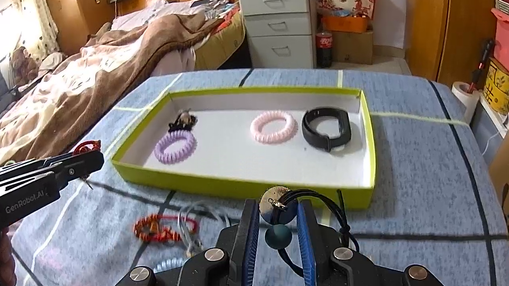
In a y-up frame laid over the photo, is the y component of the offset vector from the teal bead @ (278,235) toward the black wristband @ (318,139) negative or positive?
=> Positive
Lowering the maximum range of a depth filter until one of the black wristband @ (318,139) or the teal bead @ (278,235) is dropped, which goes first?
=> The black wristband
